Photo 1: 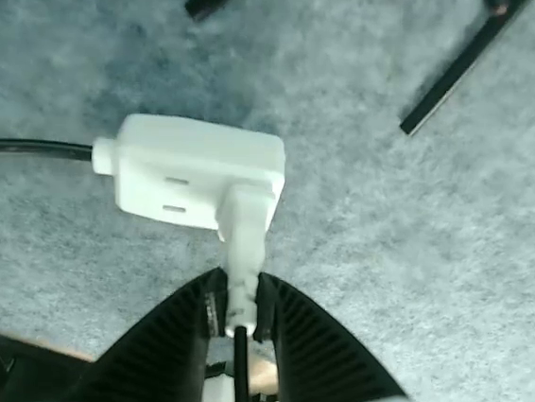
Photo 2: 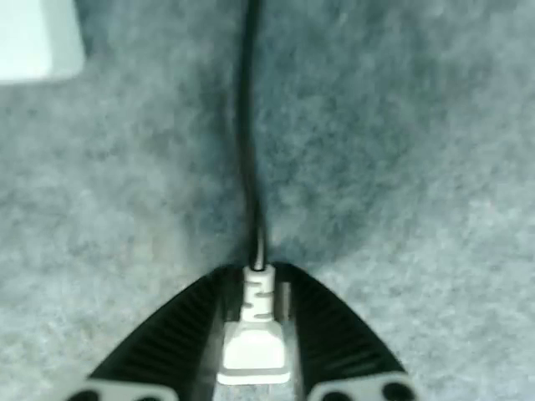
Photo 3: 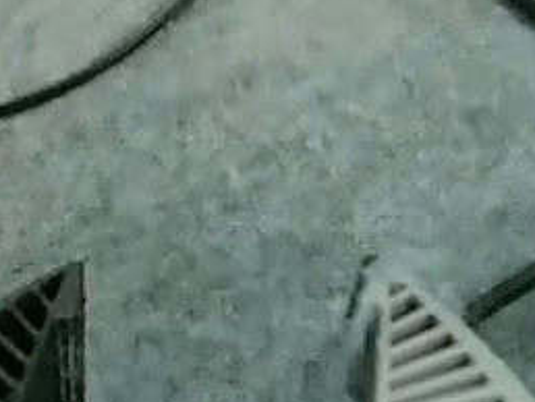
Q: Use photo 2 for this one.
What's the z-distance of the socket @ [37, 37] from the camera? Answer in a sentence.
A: It's 3.5 inches away.
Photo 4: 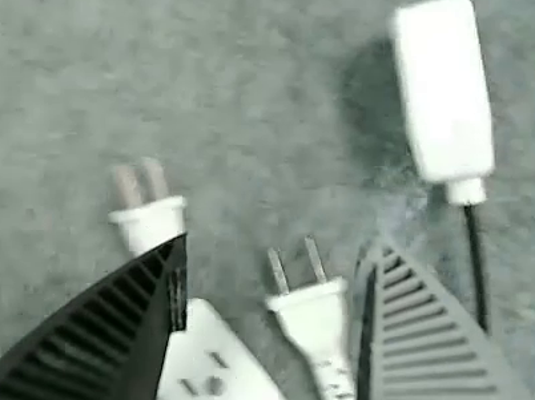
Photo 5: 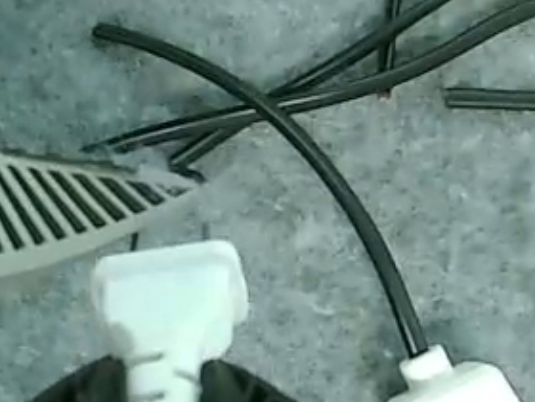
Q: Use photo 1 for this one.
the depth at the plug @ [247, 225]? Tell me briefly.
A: Close to 4.6 inches.
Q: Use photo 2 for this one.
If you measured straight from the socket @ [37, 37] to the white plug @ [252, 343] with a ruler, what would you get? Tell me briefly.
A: Estimated: 3.9 inches.
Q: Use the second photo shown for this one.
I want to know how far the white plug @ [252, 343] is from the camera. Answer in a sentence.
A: It's 4.6 inches away.
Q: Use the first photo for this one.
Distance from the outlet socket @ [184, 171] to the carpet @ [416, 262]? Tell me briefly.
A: 4.0 inches
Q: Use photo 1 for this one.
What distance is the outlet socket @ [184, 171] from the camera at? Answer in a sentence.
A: It's 4.7 inches away.
